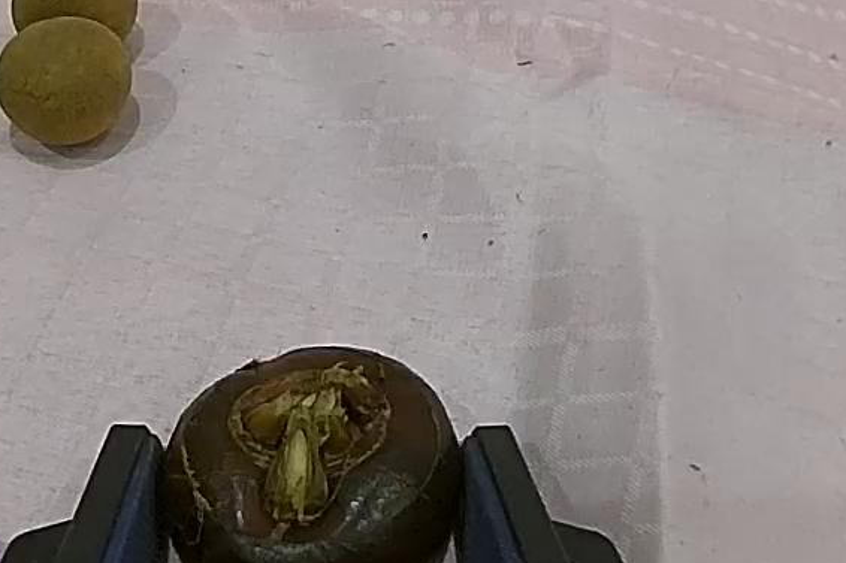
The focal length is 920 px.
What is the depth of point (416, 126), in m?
0.170
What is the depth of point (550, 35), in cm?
18.7
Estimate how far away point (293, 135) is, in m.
0.169
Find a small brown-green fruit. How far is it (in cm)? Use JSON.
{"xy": [59, 75], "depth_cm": 15.7}
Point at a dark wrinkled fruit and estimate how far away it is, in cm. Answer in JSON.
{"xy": [316, 465], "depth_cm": 10.6}
